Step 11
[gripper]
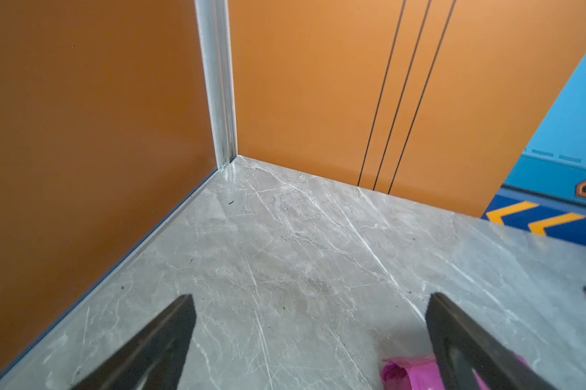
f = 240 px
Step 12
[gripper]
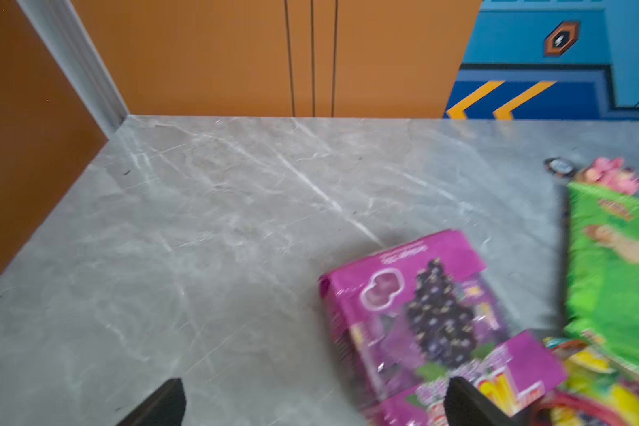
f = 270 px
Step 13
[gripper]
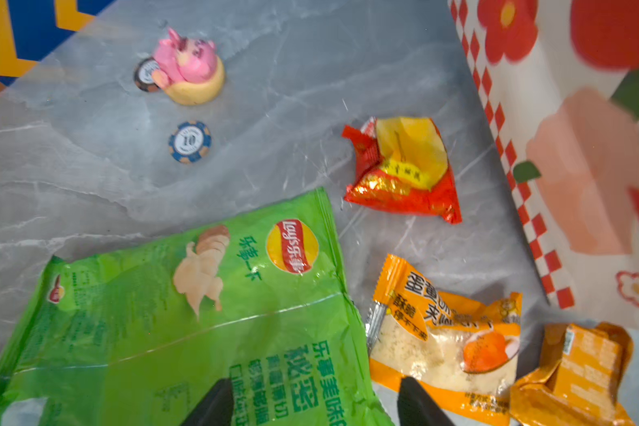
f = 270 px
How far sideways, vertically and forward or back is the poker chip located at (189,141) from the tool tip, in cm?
Estimate: 11.3 centimeters to the left, 5.0 centimeters up and 20.1 centimeters forward.
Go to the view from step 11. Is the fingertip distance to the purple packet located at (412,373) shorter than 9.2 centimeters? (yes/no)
No.
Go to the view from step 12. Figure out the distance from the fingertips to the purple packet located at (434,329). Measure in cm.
14.0 centimeters in a straight line.
